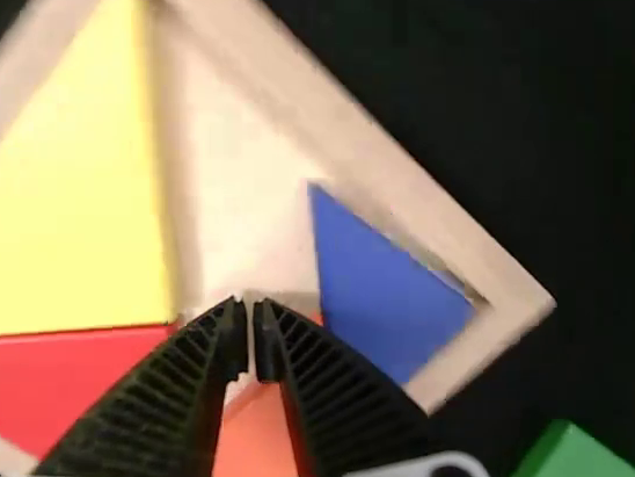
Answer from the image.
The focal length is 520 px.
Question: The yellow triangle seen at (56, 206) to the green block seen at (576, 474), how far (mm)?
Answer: 139 mm

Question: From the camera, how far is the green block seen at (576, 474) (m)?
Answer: 0.135 m

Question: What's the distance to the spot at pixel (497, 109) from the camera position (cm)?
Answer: 11.6 cm

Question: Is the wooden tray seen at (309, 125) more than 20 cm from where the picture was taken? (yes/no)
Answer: no

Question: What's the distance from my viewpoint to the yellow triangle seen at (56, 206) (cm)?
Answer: 10.6 cm

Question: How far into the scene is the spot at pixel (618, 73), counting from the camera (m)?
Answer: 0.116 m

